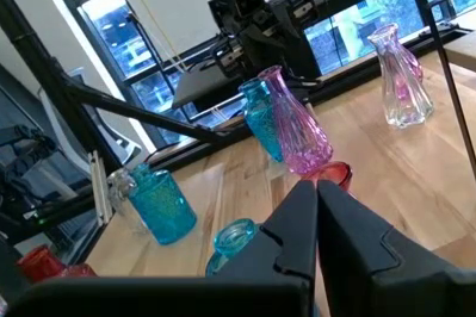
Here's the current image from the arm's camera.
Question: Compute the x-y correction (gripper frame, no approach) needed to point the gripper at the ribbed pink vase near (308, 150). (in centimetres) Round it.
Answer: right by 3 centimetres; down by 16 centimetres

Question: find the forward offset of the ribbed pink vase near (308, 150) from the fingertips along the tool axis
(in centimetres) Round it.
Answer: 39 centimetres

